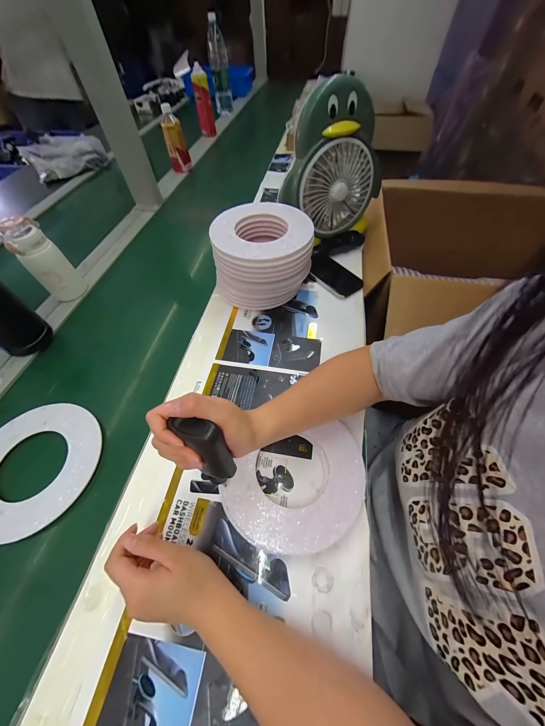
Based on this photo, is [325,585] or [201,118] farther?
[201,118]

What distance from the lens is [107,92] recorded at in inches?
24.82

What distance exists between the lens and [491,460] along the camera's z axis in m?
0.233

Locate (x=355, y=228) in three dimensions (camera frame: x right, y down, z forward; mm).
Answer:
(219, -357, 669)

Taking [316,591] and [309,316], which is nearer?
[316,591]

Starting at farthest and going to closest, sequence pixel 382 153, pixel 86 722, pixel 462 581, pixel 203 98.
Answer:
pixel 382 153 → pixel 203 98 → pixel 86 722 → pixel 462 581

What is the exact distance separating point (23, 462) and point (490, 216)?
50.57 inches

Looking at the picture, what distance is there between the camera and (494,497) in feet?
0.755

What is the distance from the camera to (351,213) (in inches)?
25.35

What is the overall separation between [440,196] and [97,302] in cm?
96.8

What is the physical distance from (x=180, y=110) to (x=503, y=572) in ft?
8.227

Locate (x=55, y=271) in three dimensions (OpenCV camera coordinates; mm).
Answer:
(-467, -198, 545)

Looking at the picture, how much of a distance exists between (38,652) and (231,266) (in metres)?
0.550

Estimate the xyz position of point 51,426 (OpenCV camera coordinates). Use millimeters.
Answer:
(-359, 103, 410)

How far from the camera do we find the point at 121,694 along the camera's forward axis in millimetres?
256

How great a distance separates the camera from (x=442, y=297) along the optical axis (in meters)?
0.508

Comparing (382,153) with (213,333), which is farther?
(382,153)

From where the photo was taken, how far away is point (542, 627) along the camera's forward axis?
6.44 inches

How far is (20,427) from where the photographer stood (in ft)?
1.330

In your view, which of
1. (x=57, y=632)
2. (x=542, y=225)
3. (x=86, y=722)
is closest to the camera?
(x=86, y=722)

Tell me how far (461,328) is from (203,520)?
394mm

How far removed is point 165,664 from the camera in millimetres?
268

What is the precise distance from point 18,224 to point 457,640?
833 millimetres
